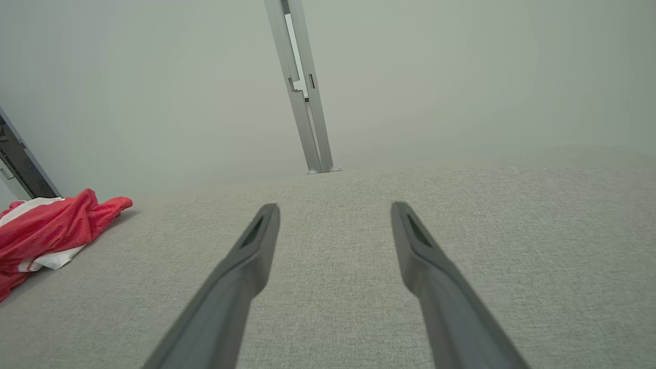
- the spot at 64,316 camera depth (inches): 11.6
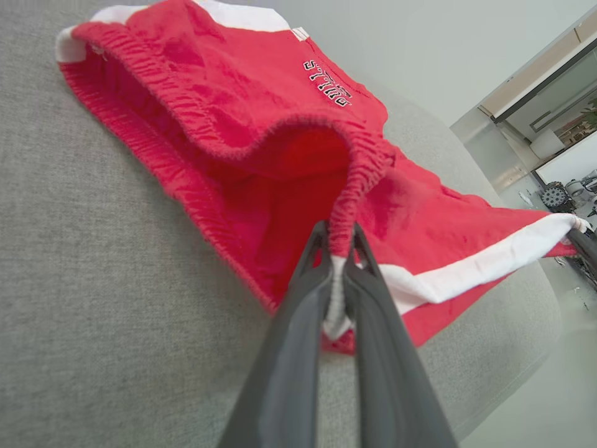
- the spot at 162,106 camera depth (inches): 6.4
